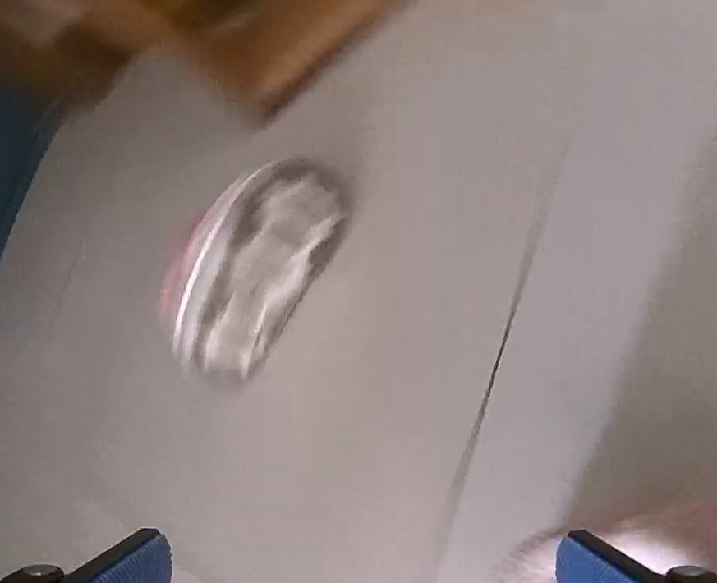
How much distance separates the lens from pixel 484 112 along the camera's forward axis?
44.5 centimetres

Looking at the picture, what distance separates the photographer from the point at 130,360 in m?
0.604

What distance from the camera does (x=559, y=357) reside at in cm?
32.9

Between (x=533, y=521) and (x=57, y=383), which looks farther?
(x=57, y=383)

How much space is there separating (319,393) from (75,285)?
0.504m

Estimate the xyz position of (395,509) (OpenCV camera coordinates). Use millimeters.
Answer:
(22, 130, 349)

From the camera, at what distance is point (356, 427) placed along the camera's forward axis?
15.53 inches

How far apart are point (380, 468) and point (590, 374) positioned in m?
0.142

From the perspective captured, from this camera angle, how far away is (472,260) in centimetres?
39.4

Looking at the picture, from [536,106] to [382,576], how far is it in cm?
33.6

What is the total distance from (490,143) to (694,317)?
0.654 feet

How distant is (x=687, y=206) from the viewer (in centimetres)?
31.7

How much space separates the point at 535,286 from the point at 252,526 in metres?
0.258

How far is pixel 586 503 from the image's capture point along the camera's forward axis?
283mm

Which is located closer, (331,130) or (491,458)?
(491,458)

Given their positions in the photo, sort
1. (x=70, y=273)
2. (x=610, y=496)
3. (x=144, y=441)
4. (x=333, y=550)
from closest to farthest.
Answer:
(x=610, y=496) → (x=333, y=550) → (x=144, y=441) → (x=70, y=273)

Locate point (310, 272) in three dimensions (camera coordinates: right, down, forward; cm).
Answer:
(-3.7, -1.5, 47.8)

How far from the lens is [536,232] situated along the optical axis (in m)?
0.373

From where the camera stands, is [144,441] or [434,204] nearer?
[434,204]

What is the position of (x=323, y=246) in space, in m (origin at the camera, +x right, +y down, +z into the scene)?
(-0.028, -0.036, 0.488)

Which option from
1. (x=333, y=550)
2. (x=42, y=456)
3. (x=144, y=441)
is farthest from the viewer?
(x=42, y=456)

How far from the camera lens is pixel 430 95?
0.491 meters

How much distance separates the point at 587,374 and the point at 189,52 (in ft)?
1.244
